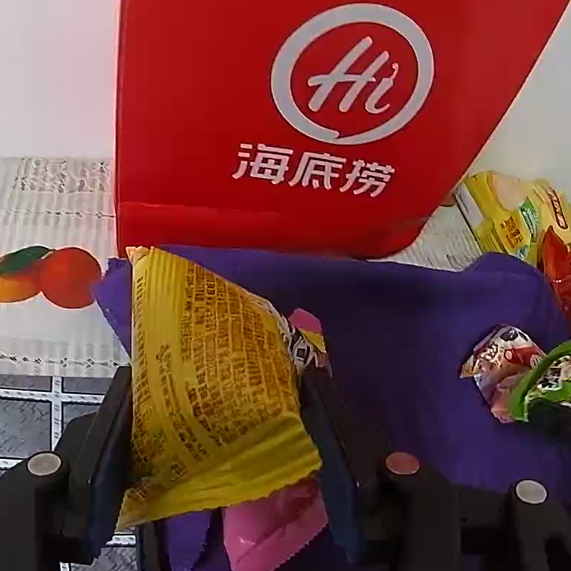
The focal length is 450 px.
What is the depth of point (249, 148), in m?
0.23
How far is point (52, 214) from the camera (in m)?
0.31
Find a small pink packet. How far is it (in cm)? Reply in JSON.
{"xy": [267, 529], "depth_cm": 17.9}
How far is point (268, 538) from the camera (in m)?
0.18
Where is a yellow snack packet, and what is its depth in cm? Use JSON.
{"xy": [219, 434], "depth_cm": 8.7}
